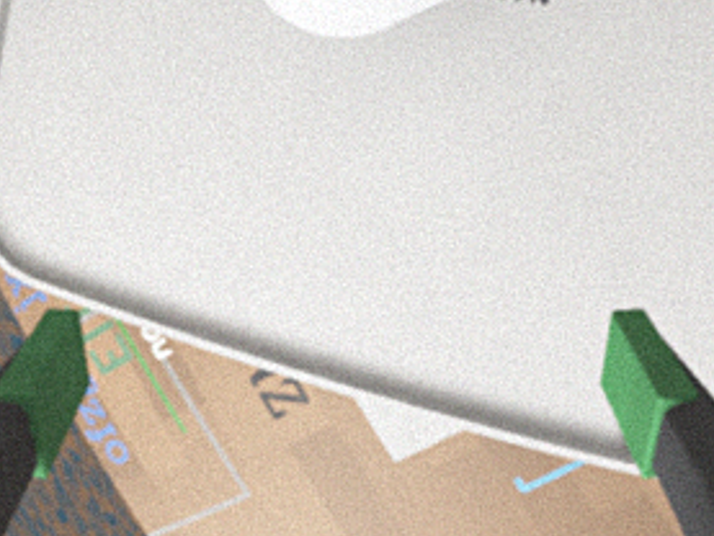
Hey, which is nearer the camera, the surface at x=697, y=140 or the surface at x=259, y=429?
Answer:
the surface at x=697, y=140
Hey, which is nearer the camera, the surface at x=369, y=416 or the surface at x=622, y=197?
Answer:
the surface at x=622, y=197
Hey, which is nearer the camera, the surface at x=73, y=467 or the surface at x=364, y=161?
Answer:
the surface at x=364, y=161
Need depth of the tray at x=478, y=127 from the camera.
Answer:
25.4 cm
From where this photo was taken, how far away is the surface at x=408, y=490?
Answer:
28.8 cm
